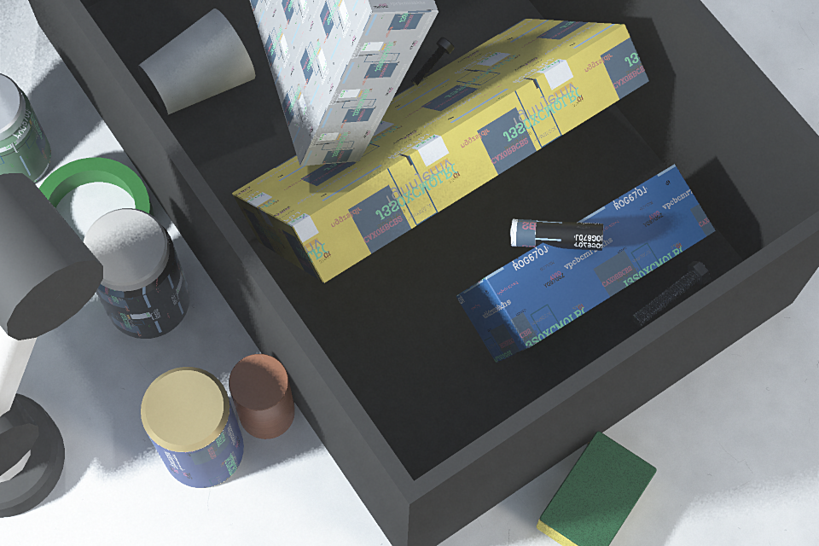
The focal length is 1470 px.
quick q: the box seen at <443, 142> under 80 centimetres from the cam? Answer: No
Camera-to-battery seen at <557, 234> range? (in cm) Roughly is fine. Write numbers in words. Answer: One hundred twelve centimetres
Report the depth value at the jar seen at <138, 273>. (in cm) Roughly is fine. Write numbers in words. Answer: One hundred thirteen centimetres
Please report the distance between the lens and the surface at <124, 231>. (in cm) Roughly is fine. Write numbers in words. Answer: One hundred fourteen centimetres
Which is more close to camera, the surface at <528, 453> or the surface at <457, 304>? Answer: The surface at <528, 453>
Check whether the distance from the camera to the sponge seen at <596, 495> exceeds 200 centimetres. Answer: No
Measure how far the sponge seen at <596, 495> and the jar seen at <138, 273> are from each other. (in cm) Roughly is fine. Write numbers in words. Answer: Forty centimetres
